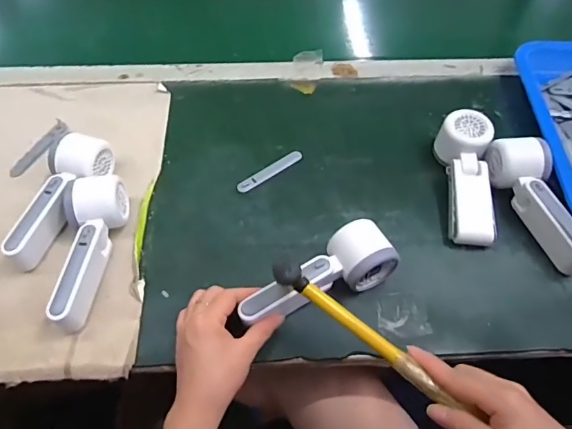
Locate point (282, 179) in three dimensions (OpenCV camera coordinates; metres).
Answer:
(-0.005, -0.043, 0.554)

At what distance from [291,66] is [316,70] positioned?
0.038 metres

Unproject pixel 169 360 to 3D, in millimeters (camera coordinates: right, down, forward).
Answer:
(-112, 140, 426)

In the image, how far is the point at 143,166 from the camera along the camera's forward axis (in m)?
0.558

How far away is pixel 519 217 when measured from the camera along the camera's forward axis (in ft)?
1.701

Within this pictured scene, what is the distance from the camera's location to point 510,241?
0.509m

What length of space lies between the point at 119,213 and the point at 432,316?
0.346 metres

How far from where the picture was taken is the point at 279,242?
1.671ft

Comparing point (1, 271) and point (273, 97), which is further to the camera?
point (273, 97)

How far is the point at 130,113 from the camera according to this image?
0.607m

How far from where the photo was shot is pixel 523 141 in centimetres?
51.7

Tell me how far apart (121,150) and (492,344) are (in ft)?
1.576

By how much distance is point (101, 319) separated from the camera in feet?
1.460

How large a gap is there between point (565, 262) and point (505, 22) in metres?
1.200

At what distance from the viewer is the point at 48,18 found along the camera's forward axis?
751mm

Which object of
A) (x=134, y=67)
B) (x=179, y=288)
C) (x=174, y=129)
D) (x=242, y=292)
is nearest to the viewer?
(x=242, y=292)

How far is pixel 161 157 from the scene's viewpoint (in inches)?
22.40

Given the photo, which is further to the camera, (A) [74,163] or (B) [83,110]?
(B) [83,110]

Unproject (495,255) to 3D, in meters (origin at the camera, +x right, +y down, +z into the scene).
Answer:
(0.230, 0.046, 0.499)

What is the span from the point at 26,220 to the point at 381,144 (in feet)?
1.400

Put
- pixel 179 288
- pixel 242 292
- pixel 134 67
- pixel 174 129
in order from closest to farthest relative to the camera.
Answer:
pixel 242 292, pixel 179 288, pixel 174 129, pixel 134 67

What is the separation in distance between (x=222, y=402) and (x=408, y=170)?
1.166ft
